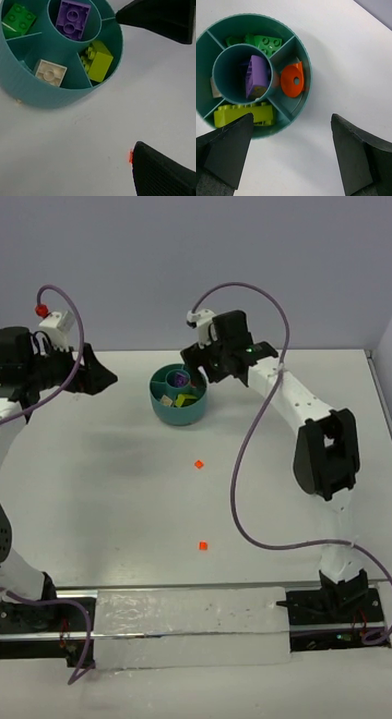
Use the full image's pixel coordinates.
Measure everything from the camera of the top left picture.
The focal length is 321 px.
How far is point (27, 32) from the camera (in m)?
0.387
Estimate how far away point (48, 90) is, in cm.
33.6
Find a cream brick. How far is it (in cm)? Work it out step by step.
Position in the image: (51, 73)
Endpoints: (37, 68), (63, 77)
Size in the image = √((63 − 37)² + (77 − 68)²) = 28 px
Real size ≈ 3.1 cm
Distance = focal length × real size ÷ size in the image = 321 × 3.1 ÷ 28 = 35.5 cm
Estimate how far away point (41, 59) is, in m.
0.355
